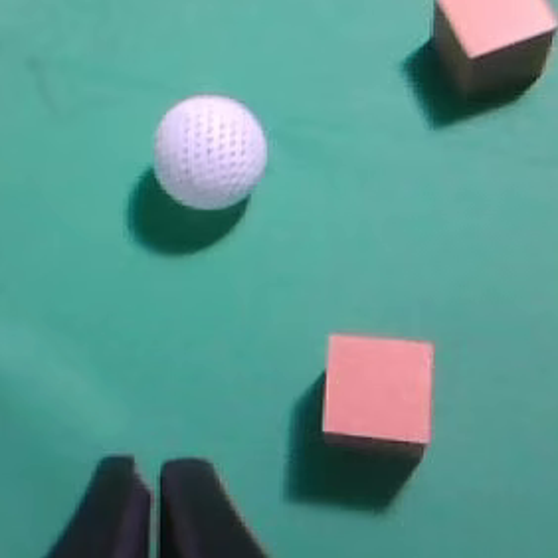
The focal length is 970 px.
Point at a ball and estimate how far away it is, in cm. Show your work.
Position in the image: (210, 155)
Opposite edges: (153, 153), (268, 153)
Size in the image = 268 - 153 = 115 px
True size ≈ 4.0 cm
Distance = focal length * true size / size in the image = 970 * 4.0 / 115 = 33.7 cm
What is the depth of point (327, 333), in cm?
33.5
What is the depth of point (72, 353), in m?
0.35
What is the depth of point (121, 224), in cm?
36.6
